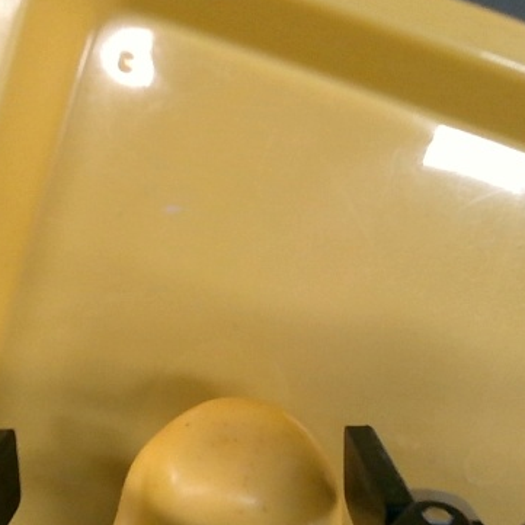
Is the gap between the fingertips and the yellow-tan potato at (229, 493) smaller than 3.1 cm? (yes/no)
Yes.
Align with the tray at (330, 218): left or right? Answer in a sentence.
To grasp the tray at (330, 218), the jaws have to slide right.
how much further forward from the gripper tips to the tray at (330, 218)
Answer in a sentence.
Along the gripper's pointing direction, the tray at (330, 218) lies ahead of the fingertips by 2.8 cm.
